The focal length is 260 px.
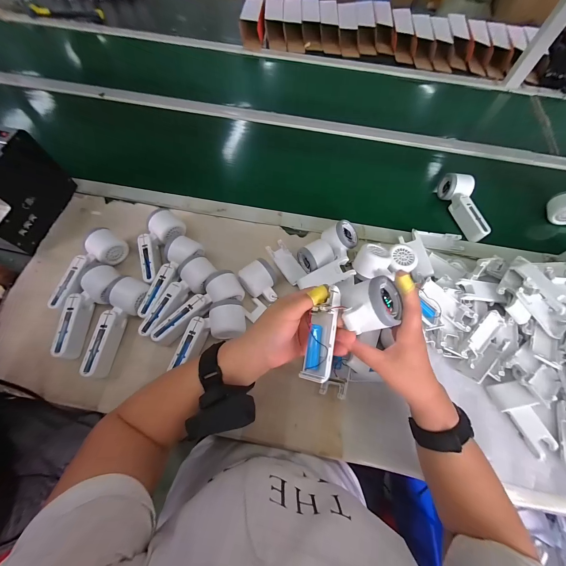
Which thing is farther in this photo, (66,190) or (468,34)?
(468,34)

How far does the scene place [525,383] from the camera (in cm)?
39.7

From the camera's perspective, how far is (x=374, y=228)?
1.843 feet

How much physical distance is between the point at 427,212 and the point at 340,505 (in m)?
0.628

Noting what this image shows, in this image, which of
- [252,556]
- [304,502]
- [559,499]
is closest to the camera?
[252,556]

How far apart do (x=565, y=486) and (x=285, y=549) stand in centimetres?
44.0

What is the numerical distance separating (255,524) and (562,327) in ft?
1.829

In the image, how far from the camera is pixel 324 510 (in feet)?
0.816

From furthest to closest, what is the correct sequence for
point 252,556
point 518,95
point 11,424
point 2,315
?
point 518,95, point 11,424, point 2,315, point 252,556

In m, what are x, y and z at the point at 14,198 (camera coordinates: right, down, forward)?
(-0.462, -0.145, 0.439)

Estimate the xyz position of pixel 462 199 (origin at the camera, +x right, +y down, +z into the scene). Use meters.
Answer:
(0.394, -0.183, 0.559)

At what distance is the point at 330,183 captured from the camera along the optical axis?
0.901 meters

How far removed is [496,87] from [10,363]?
138.7 centimetres

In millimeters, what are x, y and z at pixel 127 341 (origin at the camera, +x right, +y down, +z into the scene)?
(-267, 100, 437)

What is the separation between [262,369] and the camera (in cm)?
29.2

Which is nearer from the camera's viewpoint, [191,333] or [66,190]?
[191,333]

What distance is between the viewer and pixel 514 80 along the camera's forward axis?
0.768 meters

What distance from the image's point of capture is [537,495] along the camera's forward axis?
0.369 meters

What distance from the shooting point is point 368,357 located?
0.299 m

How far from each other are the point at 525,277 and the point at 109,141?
44.61 inches

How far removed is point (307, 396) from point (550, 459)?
368 millimetres

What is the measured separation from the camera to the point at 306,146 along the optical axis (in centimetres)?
84.3

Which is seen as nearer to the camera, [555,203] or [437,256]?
[437,256]
